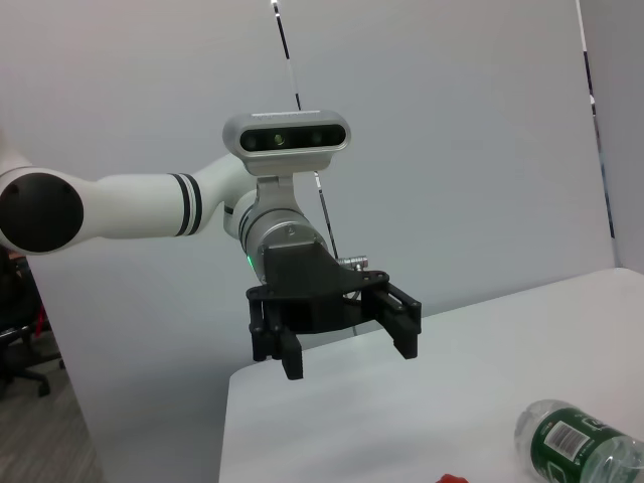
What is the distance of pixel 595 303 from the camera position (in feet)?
2.662

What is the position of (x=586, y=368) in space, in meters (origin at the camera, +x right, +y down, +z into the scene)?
(0.272, 0.133, 0.650)

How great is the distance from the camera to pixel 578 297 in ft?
2.769

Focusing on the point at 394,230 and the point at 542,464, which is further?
the point at 394,230

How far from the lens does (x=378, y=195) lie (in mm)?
875

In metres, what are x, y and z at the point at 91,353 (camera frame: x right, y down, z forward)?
(-0.329, 0.153, 0.852)

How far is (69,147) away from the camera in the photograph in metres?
0.798

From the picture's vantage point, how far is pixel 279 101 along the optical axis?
82.1 cm

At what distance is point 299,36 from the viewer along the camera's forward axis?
0.808m

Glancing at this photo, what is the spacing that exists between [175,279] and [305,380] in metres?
0.231

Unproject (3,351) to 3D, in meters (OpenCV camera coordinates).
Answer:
(-1.904, 0.636, 3.605)

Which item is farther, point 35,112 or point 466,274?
point 466,274

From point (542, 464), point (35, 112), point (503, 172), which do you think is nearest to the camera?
point (542, 464)

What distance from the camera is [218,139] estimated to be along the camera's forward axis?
2.689 feet

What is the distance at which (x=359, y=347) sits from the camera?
0.845 metres

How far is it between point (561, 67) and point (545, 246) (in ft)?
0.837

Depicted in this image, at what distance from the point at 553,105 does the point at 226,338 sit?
57.0cm

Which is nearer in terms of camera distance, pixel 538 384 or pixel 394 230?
pixel 538 384

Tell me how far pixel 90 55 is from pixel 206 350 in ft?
1.383

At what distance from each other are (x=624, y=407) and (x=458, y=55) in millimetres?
498

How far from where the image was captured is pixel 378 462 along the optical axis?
1.868 ft

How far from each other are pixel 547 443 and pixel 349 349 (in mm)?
416

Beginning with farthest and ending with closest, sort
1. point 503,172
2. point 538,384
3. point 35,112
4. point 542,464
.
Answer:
point 503,172, point 35,112, point 538,384, point 542,464
